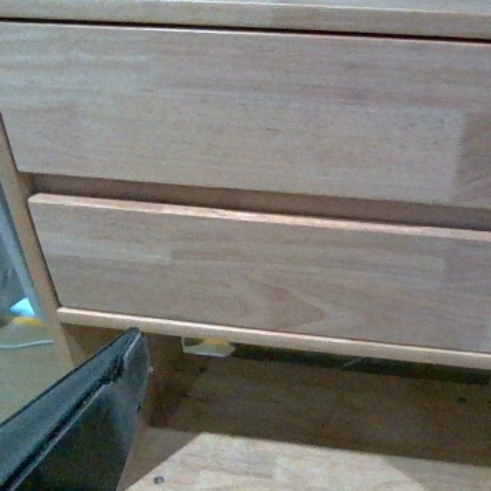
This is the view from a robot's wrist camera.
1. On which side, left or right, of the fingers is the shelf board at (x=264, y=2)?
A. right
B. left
B. left
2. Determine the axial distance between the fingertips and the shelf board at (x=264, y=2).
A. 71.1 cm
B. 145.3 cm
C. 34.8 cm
C. 34.8 cm
